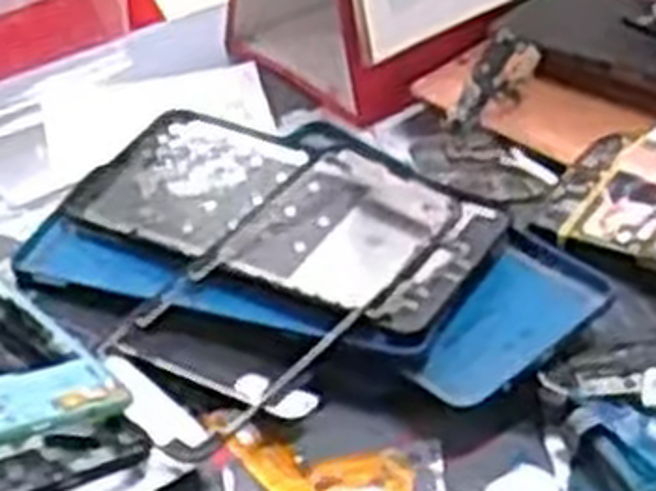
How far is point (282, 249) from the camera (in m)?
0.548
